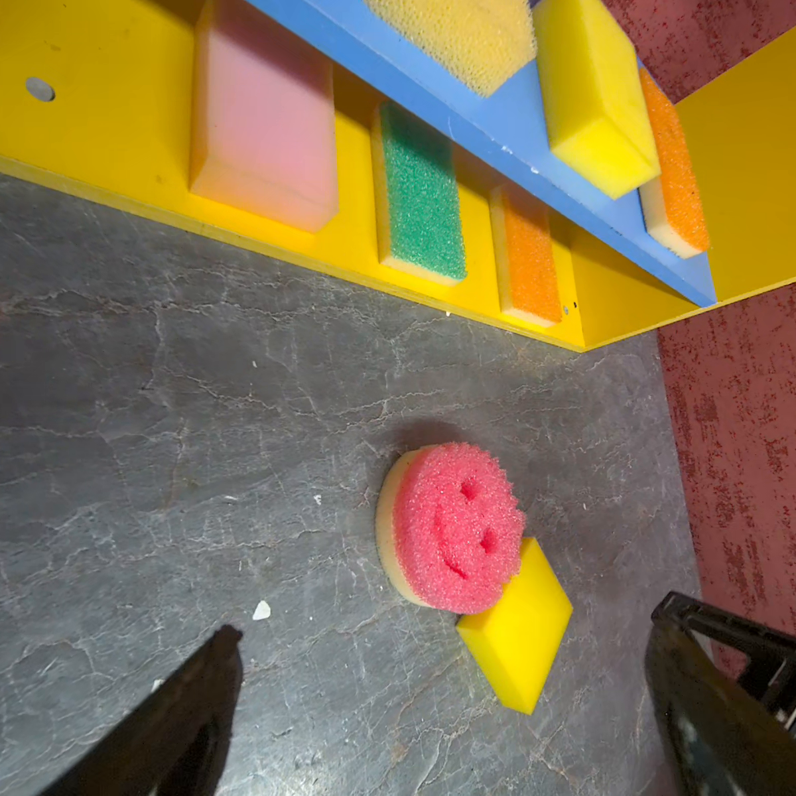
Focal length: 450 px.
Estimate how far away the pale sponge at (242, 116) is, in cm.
25.3
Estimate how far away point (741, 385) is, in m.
0.657
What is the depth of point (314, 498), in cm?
25.9
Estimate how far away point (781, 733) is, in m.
0.066
